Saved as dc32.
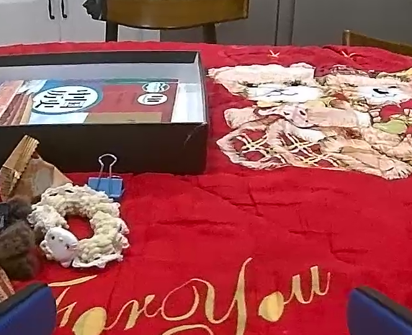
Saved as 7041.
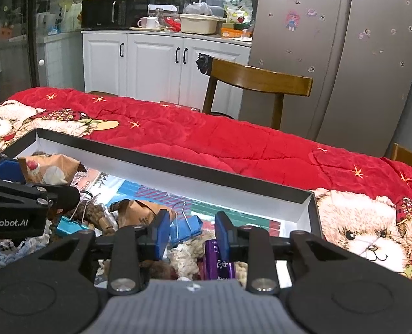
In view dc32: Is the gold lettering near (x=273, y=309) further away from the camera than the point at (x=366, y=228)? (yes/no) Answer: no
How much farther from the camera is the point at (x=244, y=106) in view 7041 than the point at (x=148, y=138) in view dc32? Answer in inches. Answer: 35.7 inches
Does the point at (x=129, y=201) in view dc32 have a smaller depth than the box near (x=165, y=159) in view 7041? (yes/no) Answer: no
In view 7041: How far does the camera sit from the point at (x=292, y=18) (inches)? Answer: ~36.3 inches
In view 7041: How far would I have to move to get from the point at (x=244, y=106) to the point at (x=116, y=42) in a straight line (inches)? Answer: ~43.3 inches
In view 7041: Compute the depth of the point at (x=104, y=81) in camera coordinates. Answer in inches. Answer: ~69.2 inches
